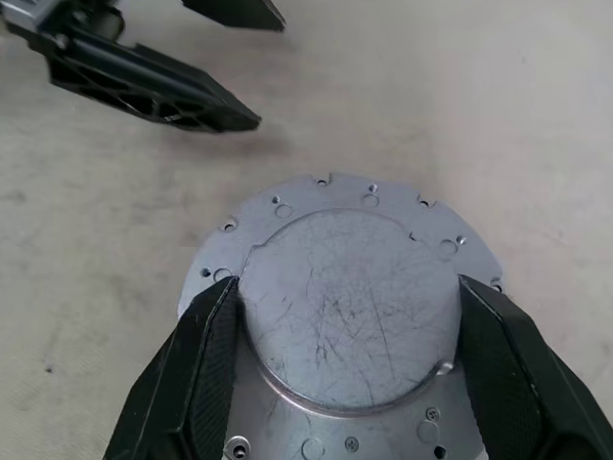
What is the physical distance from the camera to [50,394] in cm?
12.6

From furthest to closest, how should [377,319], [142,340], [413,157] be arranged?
[413,157]
[142,340]
[377,319]

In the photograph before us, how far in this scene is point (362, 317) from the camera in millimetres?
95

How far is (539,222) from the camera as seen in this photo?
16.6cm

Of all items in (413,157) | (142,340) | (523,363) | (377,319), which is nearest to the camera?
(523,363)

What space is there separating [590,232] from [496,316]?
0.379 feet

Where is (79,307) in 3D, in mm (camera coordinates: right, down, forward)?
(-82, 28, 143)

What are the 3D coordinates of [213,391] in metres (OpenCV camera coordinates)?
(-0.017, 0.030, 0.074)

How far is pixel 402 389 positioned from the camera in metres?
0.09

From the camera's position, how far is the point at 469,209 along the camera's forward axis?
0.556 feet

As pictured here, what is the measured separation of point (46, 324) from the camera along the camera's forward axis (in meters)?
0.14

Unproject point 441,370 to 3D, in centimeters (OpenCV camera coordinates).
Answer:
(3.1, 3.2, 9.1)

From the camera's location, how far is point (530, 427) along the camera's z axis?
6.6 centimetres

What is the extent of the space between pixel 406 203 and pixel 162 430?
8.6cm

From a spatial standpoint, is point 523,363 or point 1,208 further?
point 1,208

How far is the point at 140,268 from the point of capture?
0.15 meters

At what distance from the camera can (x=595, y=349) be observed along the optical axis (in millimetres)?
137

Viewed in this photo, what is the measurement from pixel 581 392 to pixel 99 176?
182 millimetres

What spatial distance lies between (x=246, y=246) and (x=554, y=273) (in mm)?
120

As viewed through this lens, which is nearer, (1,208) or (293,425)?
(293,425)

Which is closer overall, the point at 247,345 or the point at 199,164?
the point at 247,345

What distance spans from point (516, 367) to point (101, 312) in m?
0.13
